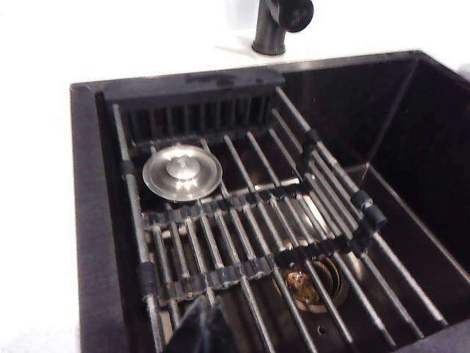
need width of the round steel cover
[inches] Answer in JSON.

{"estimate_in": 3.4}

